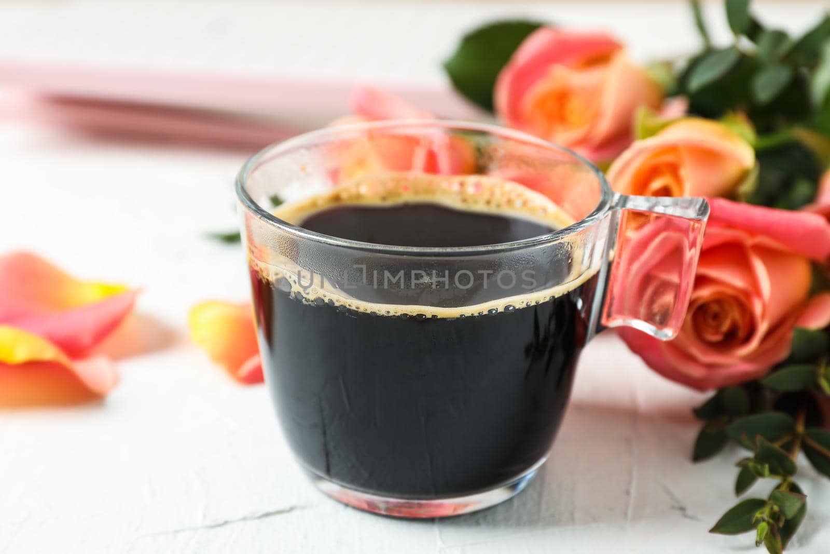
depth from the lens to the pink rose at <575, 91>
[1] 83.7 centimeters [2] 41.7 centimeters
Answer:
[2]
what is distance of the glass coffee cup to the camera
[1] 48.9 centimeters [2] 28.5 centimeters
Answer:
[2]
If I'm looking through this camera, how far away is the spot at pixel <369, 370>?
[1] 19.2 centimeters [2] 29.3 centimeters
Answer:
[2]
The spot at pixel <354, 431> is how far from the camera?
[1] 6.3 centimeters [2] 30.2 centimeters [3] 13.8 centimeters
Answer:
[2]
